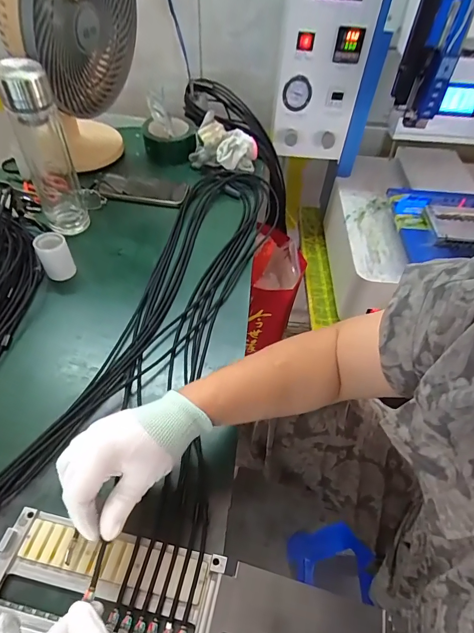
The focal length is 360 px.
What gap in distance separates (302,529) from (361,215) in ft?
2.68

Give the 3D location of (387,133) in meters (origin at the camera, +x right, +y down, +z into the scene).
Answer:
(0.338, -0.383, 0.913)

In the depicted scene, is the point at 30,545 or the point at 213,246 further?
the point at 213,246

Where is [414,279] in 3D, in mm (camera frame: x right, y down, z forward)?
(140, -22, 296)

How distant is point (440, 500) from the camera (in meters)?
0.26

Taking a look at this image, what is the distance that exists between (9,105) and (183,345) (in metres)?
0.37

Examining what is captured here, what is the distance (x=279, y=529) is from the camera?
0.91 metres

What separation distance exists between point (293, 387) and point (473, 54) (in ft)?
2.63

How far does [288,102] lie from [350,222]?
267 mm

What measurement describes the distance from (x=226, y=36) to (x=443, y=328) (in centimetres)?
96.9

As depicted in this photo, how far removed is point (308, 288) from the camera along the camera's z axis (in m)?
0.83

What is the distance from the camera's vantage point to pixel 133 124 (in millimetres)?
928

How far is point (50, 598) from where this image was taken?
0.855ft

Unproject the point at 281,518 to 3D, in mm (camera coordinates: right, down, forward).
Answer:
(129, 590, 921)

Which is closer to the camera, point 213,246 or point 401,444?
point 401,444

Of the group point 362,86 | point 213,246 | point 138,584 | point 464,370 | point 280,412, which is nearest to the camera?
point 464,370

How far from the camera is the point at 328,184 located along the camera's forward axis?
1.01m

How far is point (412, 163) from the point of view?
0.94 metres

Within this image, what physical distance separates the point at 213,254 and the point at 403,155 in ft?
1.90

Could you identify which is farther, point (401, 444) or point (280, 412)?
point (280, 412)

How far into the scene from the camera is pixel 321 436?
15.91 inches

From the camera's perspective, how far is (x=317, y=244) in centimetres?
96.4

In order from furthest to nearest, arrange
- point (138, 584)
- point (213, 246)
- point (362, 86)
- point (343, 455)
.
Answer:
point (362, 86)
point (213, 246)
point (343, 455)
point (138, 584)
